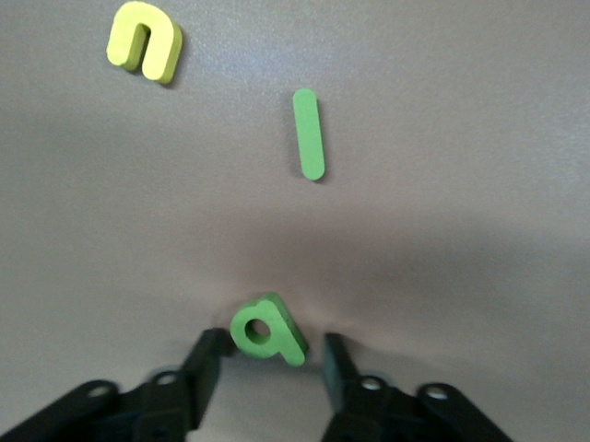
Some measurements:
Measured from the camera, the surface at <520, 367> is 14.6 centimetres away.
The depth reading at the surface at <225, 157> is 14.1 centimetres.
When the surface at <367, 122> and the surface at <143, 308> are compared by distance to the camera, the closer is the surface at <367, 122>.
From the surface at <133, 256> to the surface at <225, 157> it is 6.0 centimetres.
